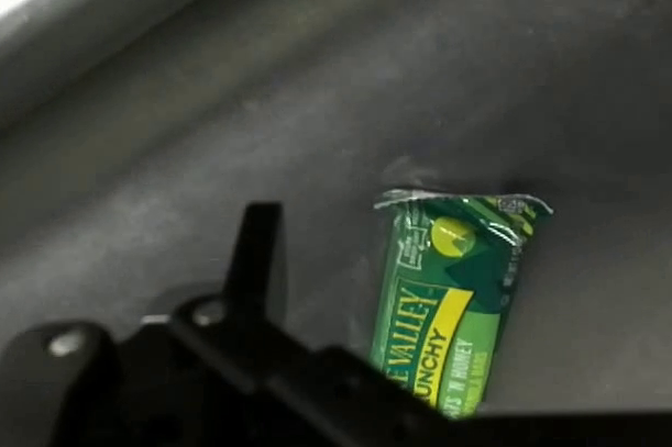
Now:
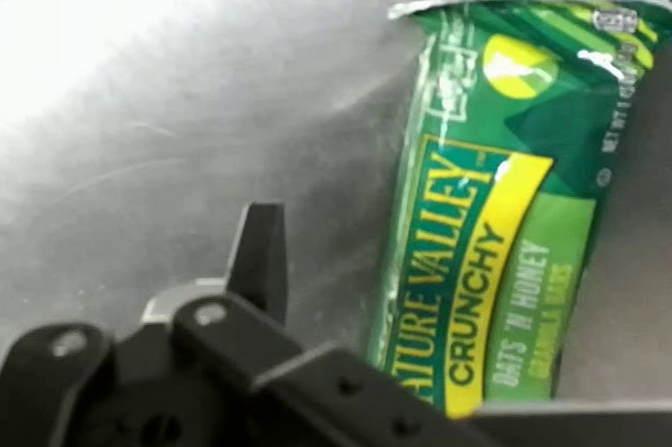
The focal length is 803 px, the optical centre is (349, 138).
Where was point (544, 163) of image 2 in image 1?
[469, 293]
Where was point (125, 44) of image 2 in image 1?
[207, 212]
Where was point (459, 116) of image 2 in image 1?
[417, 267]
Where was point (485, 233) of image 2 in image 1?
[434, 334]
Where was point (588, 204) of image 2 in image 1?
[496, 317]
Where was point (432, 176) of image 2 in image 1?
[402, 301]
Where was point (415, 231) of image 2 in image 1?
[392, 333]
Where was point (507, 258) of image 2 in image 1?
[448, 349]
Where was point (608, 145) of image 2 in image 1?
[507, 281]
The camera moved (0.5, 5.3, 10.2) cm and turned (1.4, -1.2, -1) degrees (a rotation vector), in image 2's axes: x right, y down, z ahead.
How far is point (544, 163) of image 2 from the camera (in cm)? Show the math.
In image 1: (469, 293)
Lens distortion: small
Corrected for the turn = (469, 293) rotated by (-1.4, 1.2, 1) degrees = (484, 316)
Disparity in y = 316 - 163 = 153 px
Pixels from centre = 316 - 138 = 178 px
Depth = (focal length * move down - pixels from centre * move ahead) / disparity = (803 * 5.3 - 178 * 10.2) / 153 = (4255.9 - 1815.6) / 153 = 2440.3 / 153 = 15.9 cm
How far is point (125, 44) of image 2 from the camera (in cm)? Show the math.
In image 1: (207, 212)
Lens distortion: small
Corrected for the turn = (207, 212) rotated by (-1.4, 1.2, 1) degrees = (223, 229)
Disparity in y = 229 - 44 = 185 px
Pixels from centre = 229 - 138 = 91 px
Depth = (focal length * move down - pixels from centre * move ahead) / disparity = (803 * 5.3 - 91 * 10.2) / 185 = (4255.9 - 928.2) / 185 = 3327.7 / 185 = 18.0 cm
